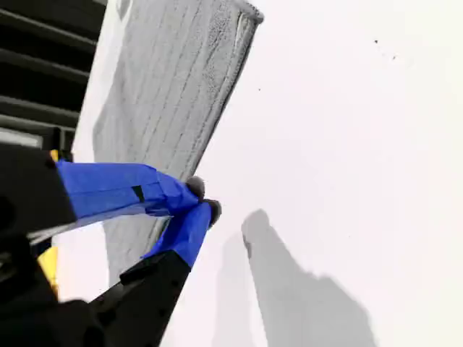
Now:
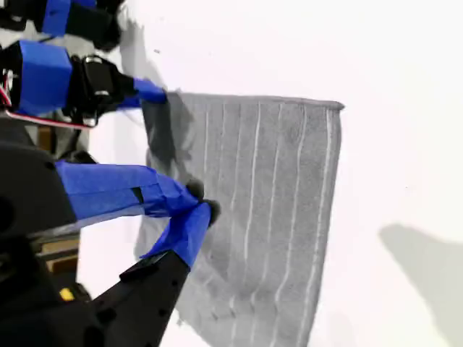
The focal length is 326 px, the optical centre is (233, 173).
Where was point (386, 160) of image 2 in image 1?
[260, 63]
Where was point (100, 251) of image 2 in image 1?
[84, 133]
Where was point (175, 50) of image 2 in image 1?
out of view
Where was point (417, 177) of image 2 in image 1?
[275, 88]
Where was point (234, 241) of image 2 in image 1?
[145, 138]
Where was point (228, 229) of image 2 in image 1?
[145, 125]
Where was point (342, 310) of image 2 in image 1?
hidden
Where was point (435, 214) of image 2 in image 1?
[271, 136]
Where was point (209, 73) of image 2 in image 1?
out of view
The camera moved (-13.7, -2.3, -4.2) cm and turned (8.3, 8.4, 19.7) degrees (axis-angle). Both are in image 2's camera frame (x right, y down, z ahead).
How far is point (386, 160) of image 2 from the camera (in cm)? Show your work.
Same point in image 1: (260, 63)
Lens distortion: small
With the camera's turn undone = (260, 63) rotated by (-8.3, -8.4, -19.7) degrees = (183, 118)
Shift in x = 183 − 386 = -203 px
Pixels from centre = 183 − 233 = -50 px
Depth = (focal length × move right − pixels from centre × move ahead) ÷ shift = (326 × (-13.7) − (-50) × (-4.2)) ÷ (-203) = (-4466.2 − 210) ÷ (-203) = -4676.2 ÷ (-203) = 23.0 cm
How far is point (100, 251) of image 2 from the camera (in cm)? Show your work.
Same point in image 1: (84, 133)
Lens distortion: small
With the camera's turn undone = (84, 133) rotated by (-8.3, -8.4, -19.7) degrees = (25, 244)
Shift in x = 25 − 100 = -75 px
Pixels from centre = 25 − 233 = -208 px
Depth = (focal length × move right − pixels from centre × move ahead) ÷ shift = (326 × (-13.7) − (-208) × (-4.2)) ÷ (-75) = (-4466.2 − 873.6) ÷ (-75) = -5339.8 ÷ (-75) = 71.2 cm
